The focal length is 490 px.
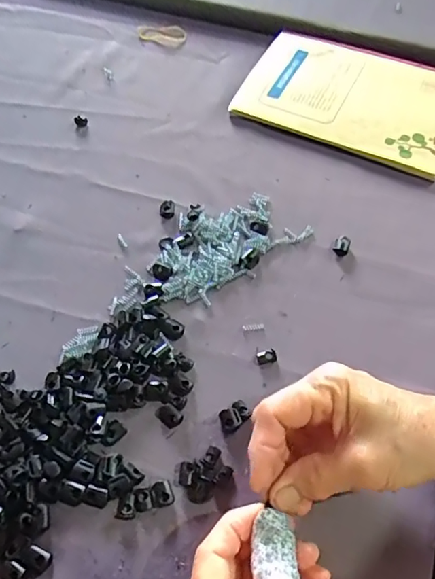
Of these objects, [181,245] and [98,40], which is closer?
[181,245]

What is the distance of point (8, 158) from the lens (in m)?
0.465

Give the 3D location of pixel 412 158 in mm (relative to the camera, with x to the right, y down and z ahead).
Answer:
(178, -119, 445)

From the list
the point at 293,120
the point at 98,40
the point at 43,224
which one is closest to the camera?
the point at 43,224

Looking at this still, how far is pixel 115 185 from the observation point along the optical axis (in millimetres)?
446

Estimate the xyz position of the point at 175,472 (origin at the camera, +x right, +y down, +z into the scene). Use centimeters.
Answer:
(-2.6, 11.6, 30.8)

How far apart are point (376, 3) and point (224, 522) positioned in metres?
1.238

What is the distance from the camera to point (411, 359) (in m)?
0.340

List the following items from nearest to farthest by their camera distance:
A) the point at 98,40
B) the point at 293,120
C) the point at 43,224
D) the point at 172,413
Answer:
the point at 172,413 < the point at 43,224 < the point at 293,120 < the point at 98,40

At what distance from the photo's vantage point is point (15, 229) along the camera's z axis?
0.417 metres

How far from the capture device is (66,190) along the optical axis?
0.443 meters

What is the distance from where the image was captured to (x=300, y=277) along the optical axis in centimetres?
38.6

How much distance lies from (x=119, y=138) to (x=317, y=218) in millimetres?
208

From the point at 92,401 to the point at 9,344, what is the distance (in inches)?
3.31

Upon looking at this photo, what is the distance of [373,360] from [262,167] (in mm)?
208

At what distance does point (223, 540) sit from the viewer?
0.811 ft

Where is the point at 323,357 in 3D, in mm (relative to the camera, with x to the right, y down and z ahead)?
(76, 49, 351)

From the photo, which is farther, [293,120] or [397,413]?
[293,120]

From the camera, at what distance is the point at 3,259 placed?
40.1cm

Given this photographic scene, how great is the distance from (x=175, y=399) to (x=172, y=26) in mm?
452

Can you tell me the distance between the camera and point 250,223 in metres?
0.412

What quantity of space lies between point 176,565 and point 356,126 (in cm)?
39.7

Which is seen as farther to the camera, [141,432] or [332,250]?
[332,250]
